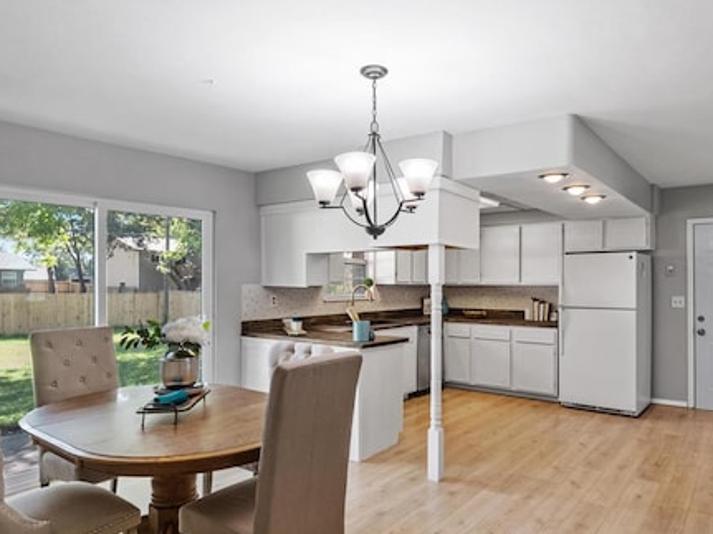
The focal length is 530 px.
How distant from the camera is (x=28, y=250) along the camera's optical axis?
3.85 metres

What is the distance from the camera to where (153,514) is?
2.57 meters

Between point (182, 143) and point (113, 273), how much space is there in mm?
1107

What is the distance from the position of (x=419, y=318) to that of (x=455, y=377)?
88 centimetres

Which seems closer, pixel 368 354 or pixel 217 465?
pixel 217 465

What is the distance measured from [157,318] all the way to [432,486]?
2.52 meters

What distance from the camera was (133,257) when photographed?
435 cm

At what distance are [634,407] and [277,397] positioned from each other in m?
4.34

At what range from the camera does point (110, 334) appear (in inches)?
137

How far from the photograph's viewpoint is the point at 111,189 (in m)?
4.20

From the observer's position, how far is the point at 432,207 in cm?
361

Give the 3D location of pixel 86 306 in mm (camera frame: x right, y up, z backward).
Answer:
(-1905, -285, -4087)

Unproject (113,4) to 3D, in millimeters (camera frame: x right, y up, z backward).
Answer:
(-877, 962, -2078)

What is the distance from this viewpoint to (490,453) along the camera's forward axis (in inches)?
160

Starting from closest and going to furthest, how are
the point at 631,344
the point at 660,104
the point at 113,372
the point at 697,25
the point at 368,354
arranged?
the point at 697,25, the point at 660,104, the point at 113,372, the point at 368,354, the point at 631,344

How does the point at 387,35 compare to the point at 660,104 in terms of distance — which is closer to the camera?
the point at 387,35

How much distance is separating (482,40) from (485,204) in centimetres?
290

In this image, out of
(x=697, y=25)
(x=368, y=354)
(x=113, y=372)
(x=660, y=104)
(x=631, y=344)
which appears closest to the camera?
(x=697, y=25)

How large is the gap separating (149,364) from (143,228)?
107 cm

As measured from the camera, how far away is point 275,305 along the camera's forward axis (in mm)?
5307

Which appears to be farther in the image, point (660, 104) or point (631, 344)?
point (631, 344)

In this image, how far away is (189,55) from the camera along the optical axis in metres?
2.51

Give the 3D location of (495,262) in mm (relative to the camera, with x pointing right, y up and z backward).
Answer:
(1695, 60, -6320)
